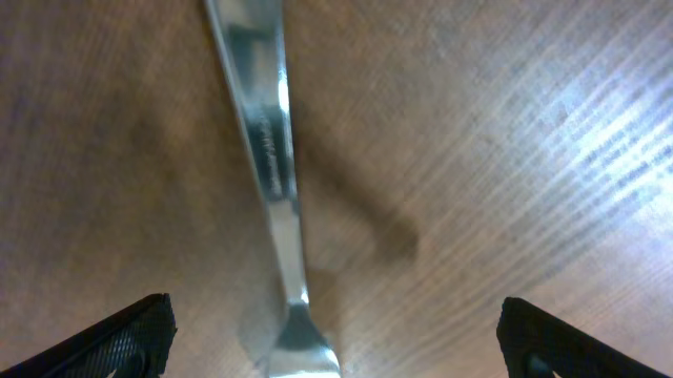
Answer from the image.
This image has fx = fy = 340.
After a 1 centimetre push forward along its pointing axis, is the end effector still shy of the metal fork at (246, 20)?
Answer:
yes
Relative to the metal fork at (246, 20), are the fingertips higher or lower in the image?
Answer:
In the image, the fingertips appear lower than the metal fork at (246, 20).
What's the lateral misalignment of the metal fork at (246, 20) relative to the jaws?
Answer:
Best guess: 2.3 centimetres left.
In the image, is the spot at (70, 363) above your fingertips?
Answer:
No.
